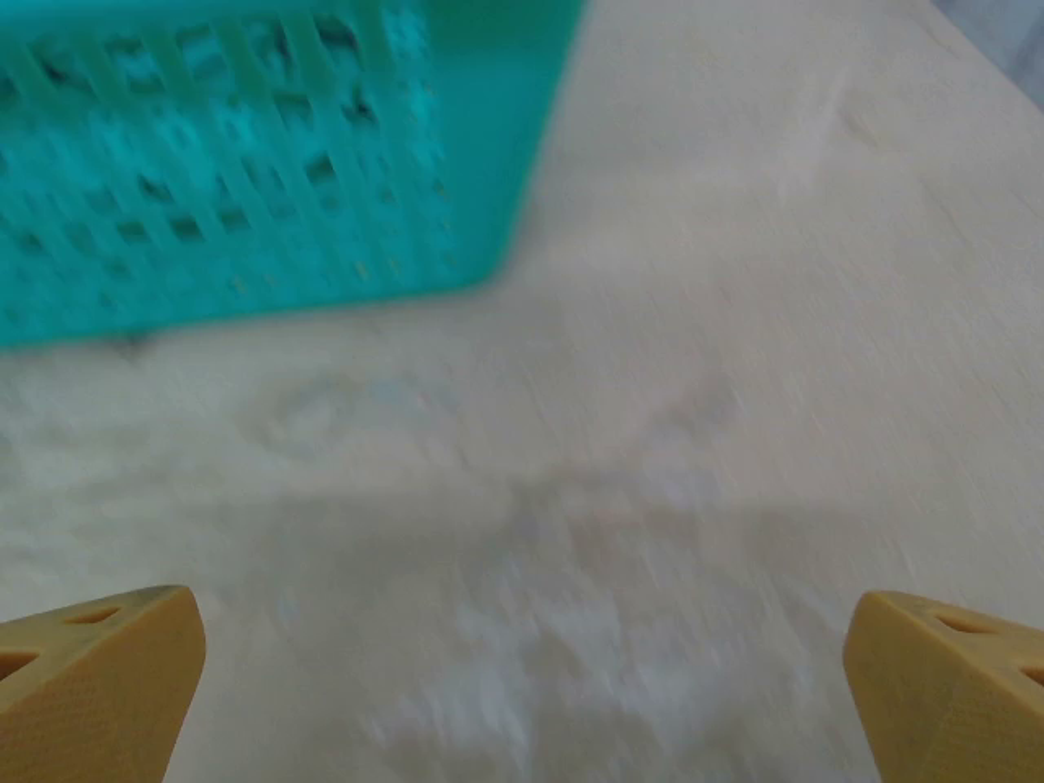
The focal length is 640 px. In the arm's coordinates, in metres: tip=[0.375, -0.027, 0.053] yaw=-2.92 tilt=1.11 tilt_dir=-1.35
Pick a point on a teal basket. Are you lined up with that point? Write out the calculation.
Teal basket: at (240, 159)
Where the gripper would land if lowered straight down: (523, 685)
Gap right in the picture ≈ -0.053 m
Gap up in the picture ≈ 0.075 m
Picture right, in the arm's axes = (cos(yaw), sin(yaw)) = (cos(-2.92), sin(-2.92)) = (-0.976, -0.220)
Picture up, in the arm's axes = (-sin(yaw), cos(yaw)) = (0.220, -0.976)
Move = gap right × picture right + gap up × picture up = -0.053 × (-0.976, -0.220) + 0.075 × (0.220, -0.976) = (0.068, -0.062) m
Target = tip + move = (0.375, -0.027) + (0.068, -0.062) = (0.443, -0.089) m
Distance to move = √(0.068² + (-0.062)²) = 0.092 m
Lined up (within 0.02 m)? 0.092 ≥ 0.02, so no
